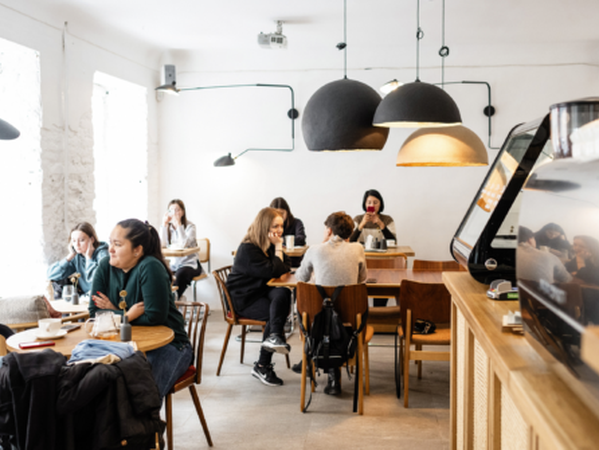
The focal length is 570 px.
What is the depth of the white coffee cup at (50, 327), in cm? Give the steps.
Endpoints: (38, 325), (61, 325)
True span ≈ 11.6 cm
Span in the image = 61 - 38 = 23 px
Depth = focal length × true span / span in the image = 570 × 11.6 / 23 = 287.5 cm
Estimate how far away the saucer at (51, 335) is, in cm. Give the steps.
Endpoints: (35, 334), (67, 333)
True span ≈ 16.1 cm
Span in the image = √((67 - 35)² + (334 - 333)²) = 32 px
Depth = focal length × true span / span in the image = 570 × 16.1 / 32 = 286.8 cm
